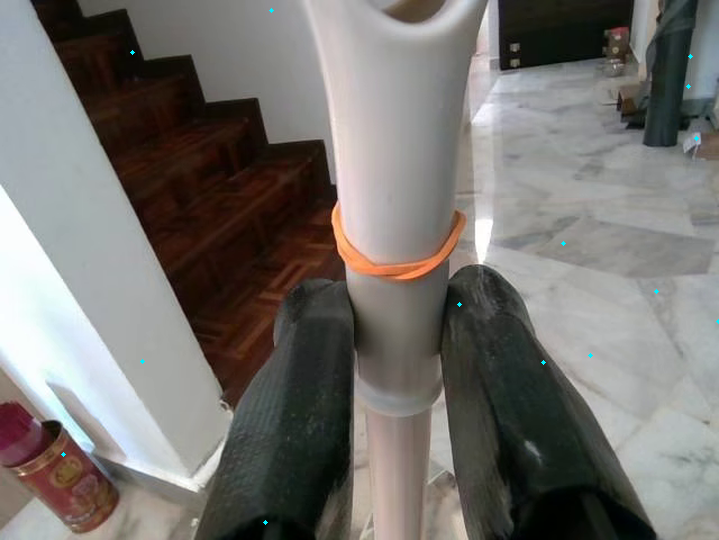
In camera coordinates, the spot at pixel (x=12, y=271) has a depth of twenty-nine inches.
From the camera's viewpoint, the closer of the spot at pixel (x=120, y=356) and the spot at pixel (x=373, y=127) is the spot at pixel (x=373, y=127).
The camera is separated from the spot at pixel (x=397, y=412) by four inches.
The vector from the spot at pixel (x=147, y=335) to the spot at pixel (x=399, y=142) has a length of thirty-four inches.
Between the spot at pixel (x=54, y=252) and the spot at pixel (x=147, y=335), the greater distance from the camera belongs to the spot at pixel (x=147, y=335).
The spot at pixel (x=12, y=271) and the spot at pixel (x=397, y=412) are thirty-four inches apart.
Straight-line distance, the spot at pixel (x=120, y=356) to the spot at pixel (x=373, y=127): thirty-three inches.
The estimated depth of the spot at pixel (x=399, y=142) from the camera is three inches.
